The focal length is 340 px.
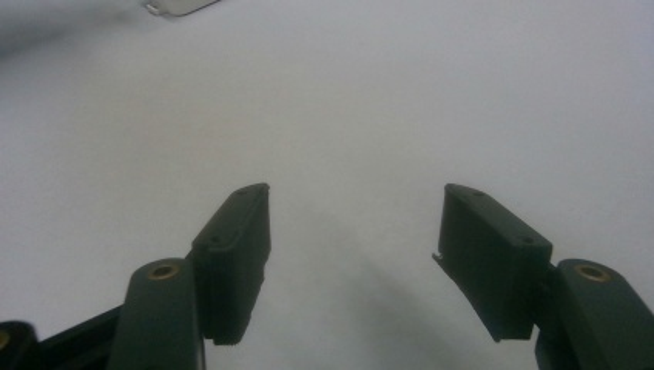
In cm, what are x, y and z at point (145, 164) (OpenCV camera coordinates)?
(-11.3, -1.3, 20.8)

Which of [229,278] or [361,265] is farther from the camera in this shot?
[361,265]

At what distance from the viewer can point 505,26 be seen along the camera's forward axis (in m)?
0.28

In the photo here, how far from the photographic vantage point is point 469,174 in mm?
187

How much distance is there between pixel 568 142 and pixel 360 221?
13.5 centimetres

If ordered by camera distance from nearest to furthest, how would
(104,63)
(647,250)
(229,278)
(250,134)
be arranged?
(229,278), (647,250), (250,134), (104,63)

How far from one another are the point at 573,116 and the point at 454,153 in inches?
3.33

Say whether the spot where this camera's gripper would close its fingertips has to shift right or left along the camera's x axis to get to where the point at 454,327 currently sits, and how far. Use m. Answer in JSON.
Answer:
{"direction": "right", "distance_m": 0.045}

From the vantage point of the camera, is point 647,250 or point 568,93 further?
point 568,93

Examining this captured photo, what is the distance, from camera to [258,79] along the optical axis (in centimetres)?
25.3

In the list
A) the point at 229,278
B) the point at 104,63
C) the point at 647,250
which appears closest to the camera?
the point at 229,278

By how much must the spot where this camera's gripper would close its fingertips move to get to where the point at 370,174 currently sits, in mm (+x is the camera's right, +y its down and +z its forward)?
(17, -12, 79)

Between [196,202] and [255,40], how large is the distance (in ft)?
0.55

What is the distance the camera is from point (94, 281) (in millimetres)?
163

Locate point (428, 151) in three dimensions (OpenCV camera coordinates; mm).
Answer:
(60, -19, 199)

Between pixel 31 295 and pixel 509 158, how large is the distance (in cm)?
25.9

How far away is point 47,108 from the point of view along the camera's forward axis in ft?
0.82

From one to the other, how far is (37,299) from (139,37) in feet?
0.79

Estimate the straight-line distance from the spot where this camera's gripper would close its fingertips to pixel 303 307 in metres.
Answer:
0.06

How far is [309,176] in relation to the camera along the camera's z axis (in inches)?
7.61

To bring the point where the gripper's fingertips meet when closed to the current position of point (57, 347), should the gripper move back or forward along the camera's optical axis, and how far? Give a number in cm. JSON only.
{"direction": "back", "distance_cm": 5.3}

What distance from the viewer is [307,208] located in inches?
7.10

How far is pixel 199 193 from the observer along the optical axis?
19.2cm

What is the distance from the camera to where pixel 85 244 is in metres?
0.18

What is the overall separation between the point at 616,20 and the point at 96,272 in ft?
1.33

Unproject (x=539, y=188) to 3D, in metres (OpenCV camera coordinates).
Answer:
(0.114, 0.002, 0.178)

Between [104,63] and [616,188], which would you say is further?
[104,63]
